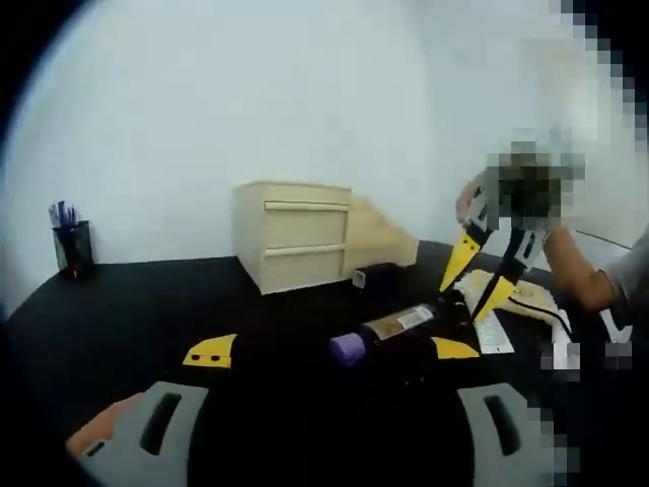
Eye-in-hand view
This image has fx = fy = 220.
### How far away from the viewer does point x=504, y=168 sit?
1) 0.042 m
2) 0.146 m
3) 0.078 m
2

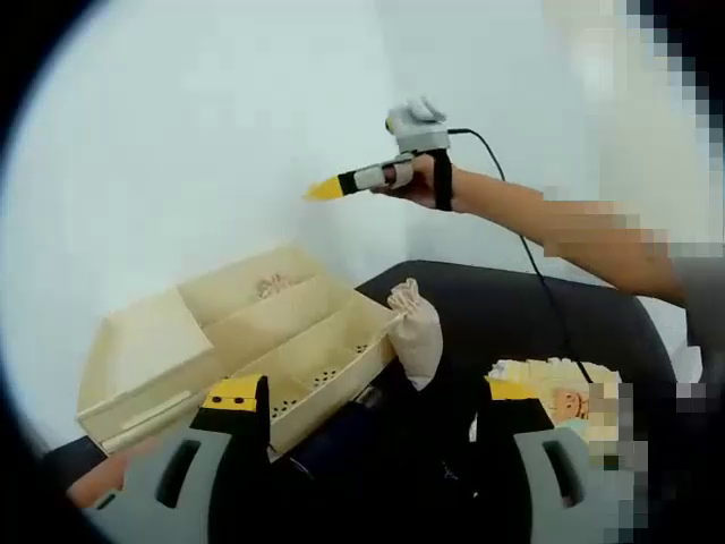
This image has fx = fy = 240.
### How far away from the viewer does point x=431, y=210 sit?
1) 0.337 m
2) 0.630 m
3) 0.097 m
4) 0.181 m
2

